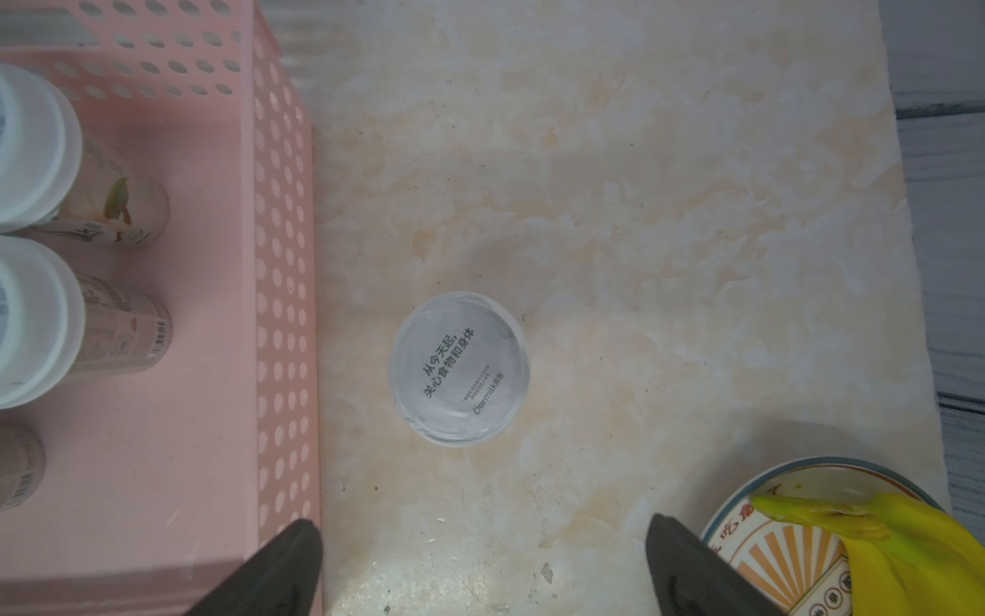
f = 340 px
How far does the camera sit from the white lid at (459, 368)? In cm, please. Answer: 17.3 centimeters
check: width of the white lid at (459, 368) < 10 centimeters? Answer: yes
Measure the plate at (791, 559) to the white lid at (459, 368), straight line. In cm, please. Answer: 24.5 centimeters
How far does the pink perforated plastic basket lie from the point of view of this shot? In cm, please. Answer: 21.0 centimeters
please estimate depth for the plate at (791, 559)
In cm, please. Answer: 22.0 centimeters
